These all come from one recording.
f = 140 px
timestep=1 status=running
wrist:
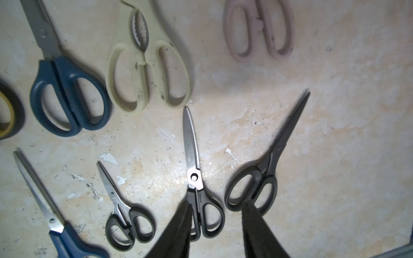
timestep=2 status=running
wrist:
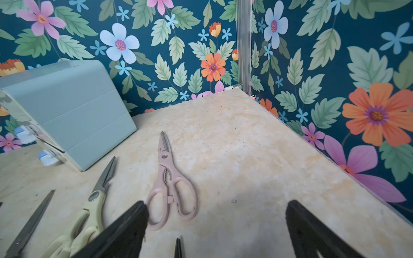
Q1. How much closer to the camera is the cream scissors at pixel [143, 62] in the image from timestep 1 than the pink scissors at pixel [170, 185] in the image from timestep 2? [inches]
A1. 3.8 inches

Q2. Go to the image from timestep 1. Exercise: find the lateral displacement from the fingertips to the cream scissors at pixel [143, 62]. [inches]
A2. Left by 2.8 inches

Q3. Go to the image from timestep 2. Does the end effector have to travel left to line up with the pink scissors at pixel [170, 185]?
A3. Yes

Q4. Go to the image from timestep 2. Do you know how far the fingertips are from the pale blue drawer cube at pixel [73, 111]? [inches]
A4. Approx. 12.0 inches

